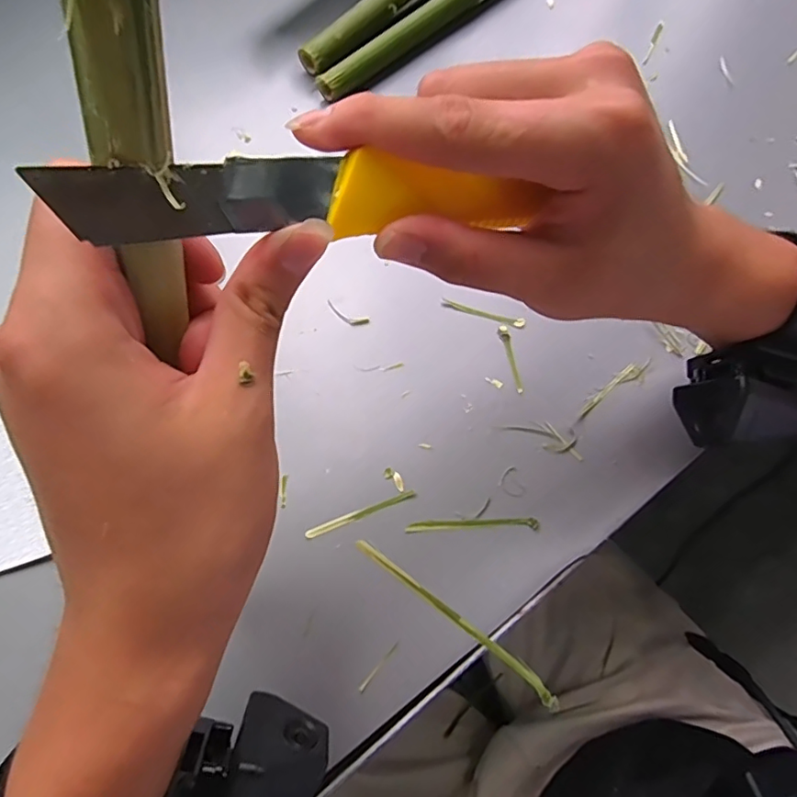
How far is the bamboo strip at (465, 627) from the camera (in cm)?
24.7
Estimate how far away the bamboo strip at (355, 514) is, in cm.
27.1
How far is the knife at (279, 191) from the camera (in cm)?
15.8
